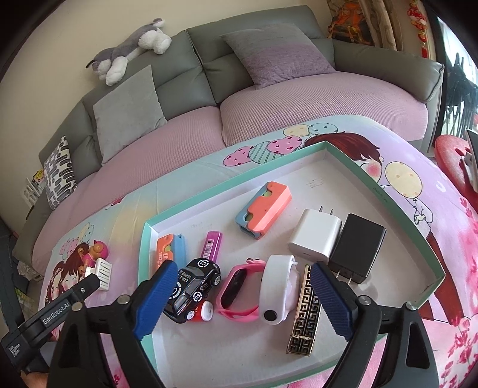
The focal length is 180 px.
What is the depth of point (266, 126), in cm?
42.2
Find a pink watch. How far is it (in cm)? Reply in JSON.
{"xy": [235, 286], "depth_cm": 16.4}
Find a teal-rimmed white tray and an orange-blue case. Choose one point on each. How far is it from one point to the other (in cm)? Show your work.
Teal-rimmed white tray: at (343, 166), depth ≈ 21.4 cm
Orange-blue case: at (264, 205), depth ≈ 20.6 cm
Difference in the image plane ≈ 12.2 cm
Depth difference = 21.4 - 20.6 = 0.8 cm
Distance = sqrt(difference in the image plane^2 + depth difference^2) = sqrt(12.2^2 + 0.8^2) = 12.2 cm
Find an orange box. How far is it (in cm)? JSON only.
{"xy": [167, 250], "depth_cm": 21.2}
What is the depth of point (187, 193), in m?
0.306
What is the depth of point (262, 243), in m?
0.201
